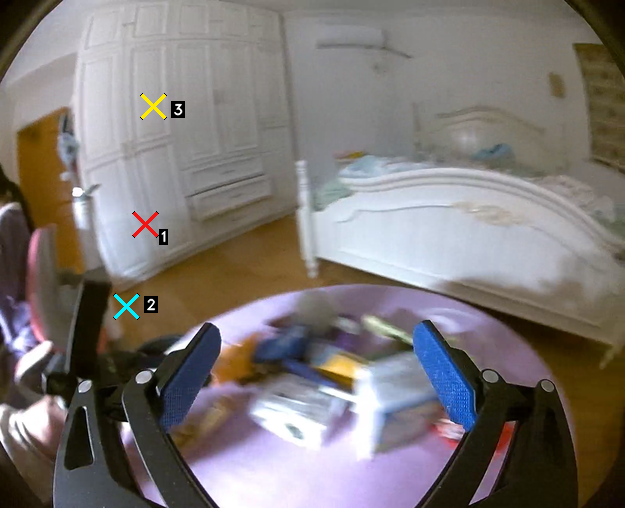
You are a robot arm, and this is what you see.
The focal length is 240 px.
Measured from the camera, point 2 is 4.4 feet away.
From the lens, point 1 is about 5.3 feet away.
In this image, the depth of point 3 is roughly 4.4 feet.
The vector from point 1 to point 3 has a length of 3.3 feet.
